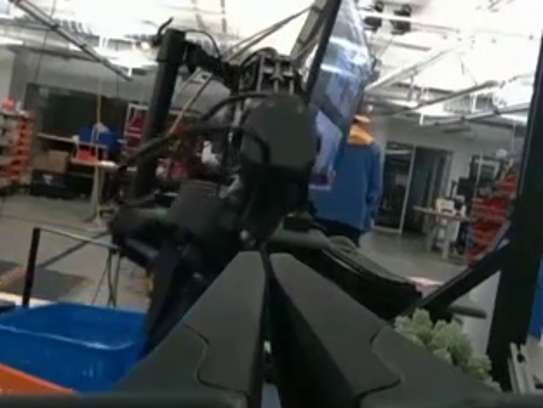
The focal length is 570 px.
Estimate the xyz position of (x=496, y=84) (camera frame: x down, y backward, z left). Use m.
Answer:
(-1.027, -4.975, -1.912)

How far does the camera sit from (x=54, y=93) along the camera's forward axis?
5024mm

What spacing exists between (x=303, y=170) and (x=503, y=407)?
1.330 ft

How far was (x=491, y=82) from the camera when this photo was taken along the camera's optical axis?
496.0cm

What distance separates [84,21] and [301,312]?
534.6 cm

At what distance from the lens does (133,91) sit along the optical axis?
5.13 m

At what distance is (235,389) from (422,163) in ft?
17.19

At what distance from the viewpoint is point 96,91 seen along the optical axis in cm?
508.6

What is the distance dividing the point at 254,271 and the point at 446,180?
17.164 feet

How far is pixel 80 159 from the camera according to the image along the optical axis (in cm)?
508.7

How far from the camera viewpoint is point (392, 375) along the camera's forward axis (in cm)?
6.3

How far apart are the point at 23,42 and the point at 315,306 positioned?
5.47 metres

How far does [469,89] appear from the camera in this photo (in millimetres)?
4941

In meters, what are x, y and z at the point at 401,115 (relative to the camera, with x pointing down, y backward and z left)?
(-0.784, -5.090, -1.131)

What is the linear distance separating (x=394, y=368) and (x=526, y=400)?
28mm

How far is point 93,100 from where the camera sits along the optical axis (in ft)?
16.68

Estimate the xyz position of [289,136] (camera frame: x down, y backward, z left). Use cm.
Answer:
(-5.3, -44.1, -1.3)

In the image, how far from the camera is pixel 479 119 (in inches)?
197.48
